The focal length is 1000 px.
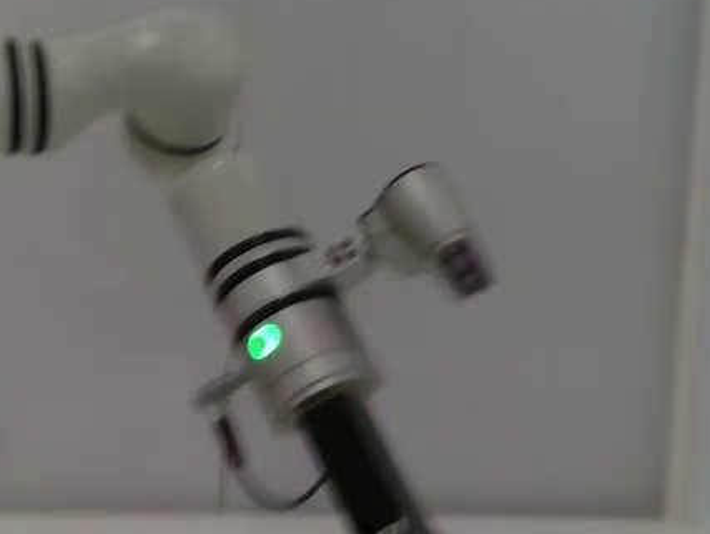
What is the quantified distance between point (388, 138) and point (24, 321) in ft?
1.051

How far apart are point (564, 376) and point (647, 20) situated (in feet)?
0.996

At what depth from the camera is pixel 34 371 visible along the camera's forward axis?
78.5 cm

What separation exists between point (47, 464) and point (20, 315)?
120 millimetres

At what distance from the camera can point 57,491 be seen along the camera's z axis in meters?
0.801

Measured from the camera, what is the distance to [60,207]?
772mm

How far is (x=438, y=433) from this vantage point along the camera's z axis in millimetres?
849

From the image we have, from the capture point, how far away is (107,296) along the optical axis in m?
0.787

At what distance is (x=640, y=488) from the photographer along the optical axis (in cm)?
87.2

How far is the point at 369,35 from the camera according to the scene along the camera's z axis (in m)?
0.800

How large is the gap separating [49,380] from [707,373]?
511 mm

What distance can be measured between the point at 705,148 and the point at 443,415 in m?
0.300

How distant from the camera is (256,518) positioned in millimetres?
821

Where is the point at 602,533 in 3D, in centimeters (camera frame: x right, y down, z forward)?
(20.0, 21.5, 83.8)

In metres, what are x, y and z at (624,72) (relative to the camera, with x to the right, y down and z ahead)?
(0.223, -0.162, 0.837)

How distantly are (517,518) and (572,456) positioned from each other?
0.227 feet

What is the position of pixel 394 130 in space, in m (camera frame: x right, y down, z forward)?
(0.033, -0.111, 0.813)

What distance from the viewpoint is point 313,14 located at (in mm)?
790
